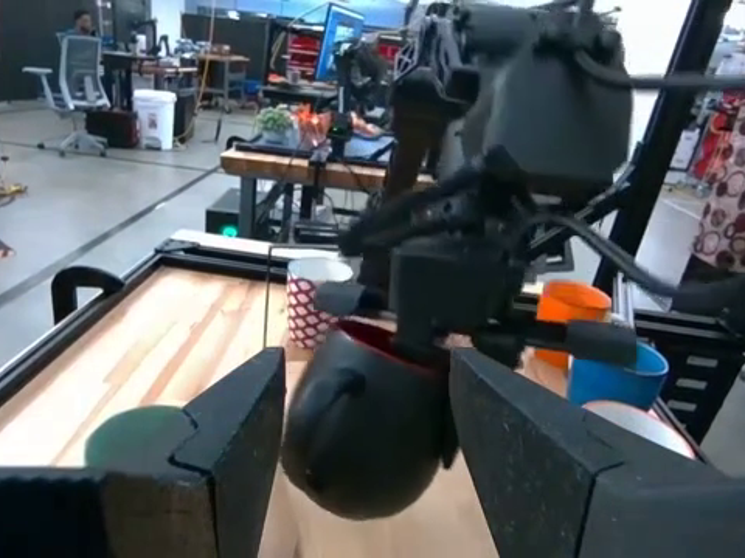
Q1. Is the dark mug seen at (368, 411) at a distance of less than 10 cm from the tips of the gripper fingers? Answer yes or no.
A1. no

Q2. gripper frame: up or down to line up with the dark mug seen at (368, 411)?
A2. down

